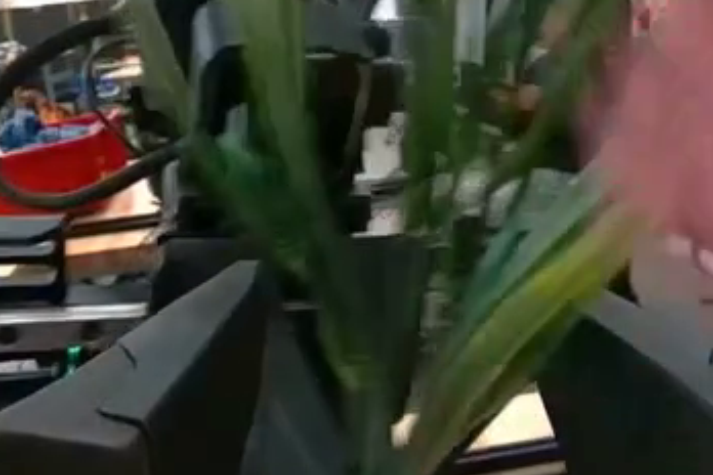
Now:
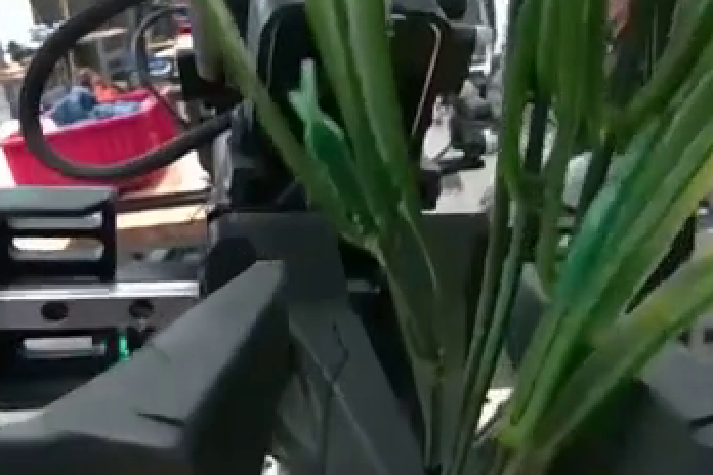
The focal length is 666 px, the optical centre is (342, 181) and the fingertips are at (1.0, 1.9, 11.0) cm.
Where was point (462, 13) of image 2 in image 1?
[387, 51]
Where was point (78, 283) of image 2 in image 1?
[30, 307]
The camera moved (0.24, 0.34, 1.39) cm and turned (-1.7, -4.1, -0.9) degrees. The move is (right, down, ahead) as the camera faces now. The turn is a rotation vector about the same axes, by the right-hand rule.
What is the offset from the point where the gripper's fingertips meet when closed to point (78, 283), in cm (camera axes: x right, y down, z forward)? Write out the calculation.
In image 1: (30, 307)
Lens distortion: small
Without the rotation = (30, 307) rotated by (1.7, 4.1, 0.9) degrees = (86, 279)
Shift in x = 86 - 78 = 8 px, too small to triangulate
Depth by eye ≈ 17.8 cm
Right of the camera = (x - centre x) * depth / focal length = (78 - 342) * 17.8 / 666 = -7.1 cm
Down from the camera = (y - centre y) * depth / focal length = (283 - 181) * 17.8 / 666 = 2.7 cm
Offset = (right, down, depth) - fingertips = (-7.1, 2.7, 17.8) - (1.0, 1.9, 11.0) = (-8.1, 0.8, 6.8) cm
Between the fingers? no
